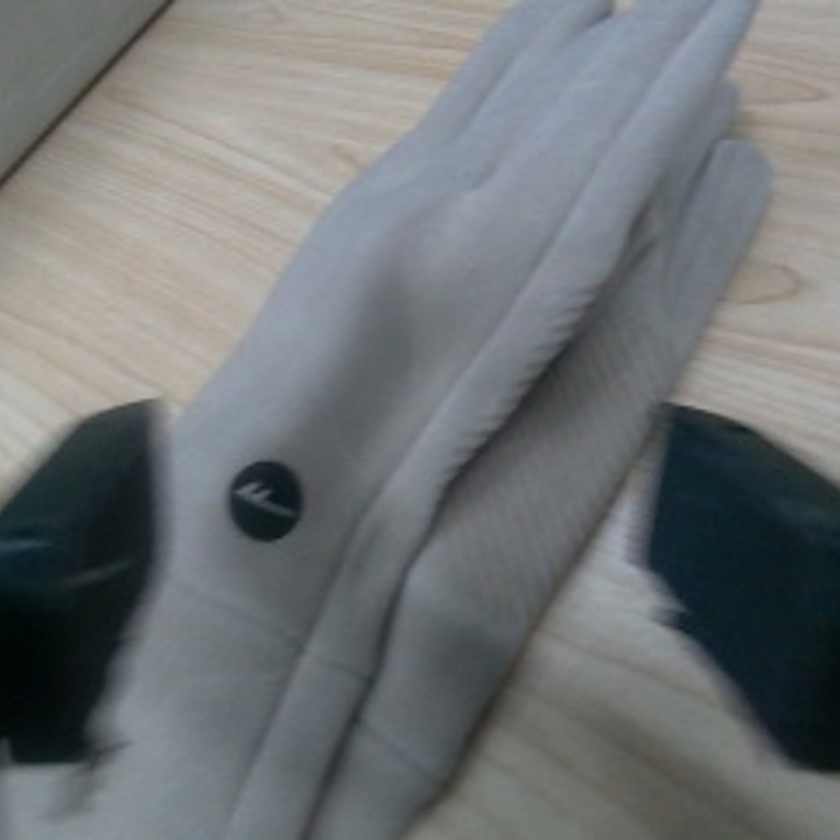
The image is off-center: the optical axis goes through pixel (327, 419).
xyz of the small round black logo relative to the camera, in mm, axes x right, y down, z forward. (-12, 16, 145)
Please state where the glove is relative to the camera as three numbers (x, y, z) in mm, using axes x right, y down, z forward. (28, -4, 156)
